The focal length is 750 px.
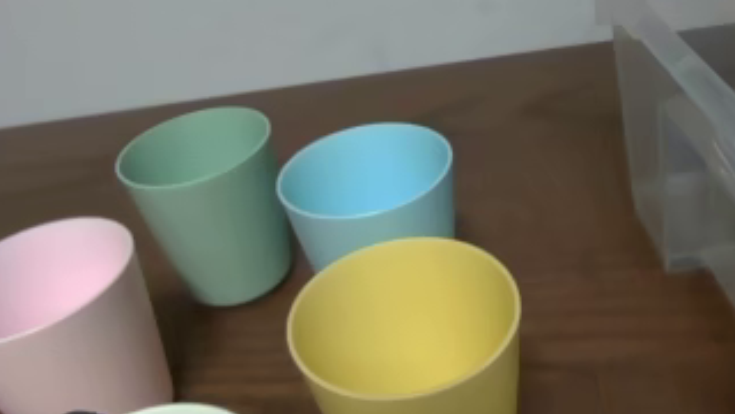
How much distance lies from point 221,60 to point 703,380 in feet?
1.47

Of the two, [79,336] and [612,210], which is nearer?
[79,336]

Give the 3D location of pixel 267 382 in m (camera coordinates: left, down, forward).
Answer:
(0.044, 0.080, 0.350)

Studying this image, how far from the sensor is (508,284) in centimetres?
24.3

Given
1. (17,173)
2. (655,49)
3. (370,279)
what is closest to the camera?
(655,49)

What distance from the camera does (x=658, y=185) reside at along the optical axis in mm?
328

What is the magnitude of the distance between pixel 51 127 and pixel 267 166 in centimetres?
34.9

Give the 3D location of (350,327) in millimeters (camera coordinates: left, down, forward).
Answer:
(6, 44, 279)

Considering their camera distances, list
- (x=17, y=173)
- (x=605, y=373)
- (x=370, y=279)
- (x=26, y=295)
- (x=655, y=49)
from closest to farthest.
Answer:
(x=655, y=49) → (x=370, y=279) → (x=605, y=373) → (x=26, y=295) → (x=17, y=173)

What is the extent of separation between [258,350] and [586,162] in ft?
0.73

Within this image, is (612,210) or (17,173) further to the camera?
(17,173)

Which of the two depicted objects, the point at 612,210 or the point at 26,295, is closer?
the point at 26,295

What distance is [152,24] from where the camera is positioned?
0.60m

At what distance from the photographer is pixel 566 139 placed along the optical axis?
471 millimetres

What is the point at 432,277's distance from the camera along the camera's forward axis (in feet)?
0.90

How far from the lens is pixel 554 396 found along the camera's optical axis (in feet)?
1.00

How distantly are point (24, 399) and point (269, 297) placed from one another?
0.13 metres

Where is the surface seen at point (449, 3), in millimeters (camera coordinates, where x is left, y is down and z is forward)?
(-63, -157, 566)

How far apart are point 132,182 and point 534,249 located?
200mm

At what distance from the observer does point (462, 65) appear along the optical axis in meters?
0.59

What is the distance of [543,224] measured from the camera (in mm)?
403

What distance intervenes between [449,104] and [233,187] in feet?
0.75

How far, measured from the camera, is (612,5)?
0.30 m
